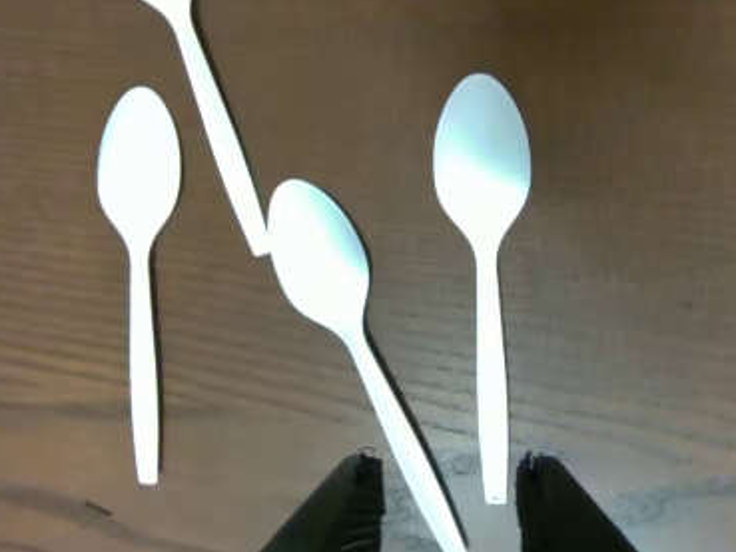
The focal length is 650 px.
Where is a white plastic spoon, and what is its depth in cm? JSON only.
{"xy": [483, 146], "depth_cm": 25.1}
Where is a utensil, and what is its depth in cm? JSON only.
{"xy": [320, 252], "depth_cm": 26.2}
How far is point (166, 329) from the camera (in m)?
0.276
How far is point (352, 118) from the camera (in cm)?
25.9
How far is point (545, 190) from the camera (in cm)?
25.1
